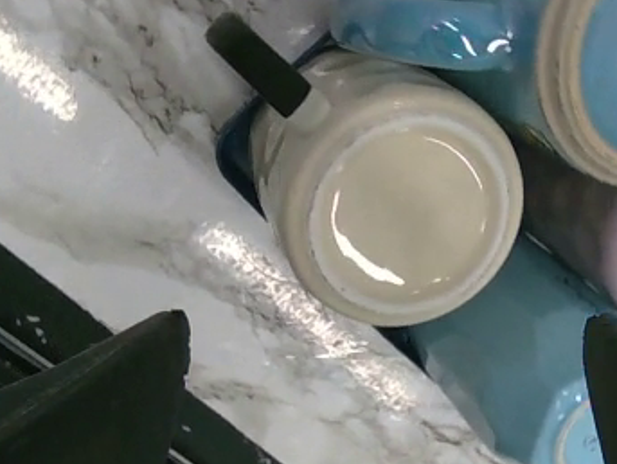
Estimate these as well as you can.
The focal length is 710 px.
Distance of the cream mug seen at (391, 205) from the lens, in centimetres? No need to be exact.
22 centimetres
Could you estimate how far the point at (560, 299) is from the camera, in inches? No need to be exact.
10 inches
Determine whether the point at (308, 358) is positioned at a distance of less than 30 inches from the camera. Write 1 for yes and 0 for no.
1
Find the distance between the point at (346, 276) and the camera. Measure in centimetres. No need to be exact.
23 centimetres
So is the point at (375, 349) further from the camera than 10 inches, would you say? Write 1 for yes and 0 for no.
1
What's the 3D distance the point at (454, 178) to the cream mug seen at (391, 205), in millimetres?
22 millimetres
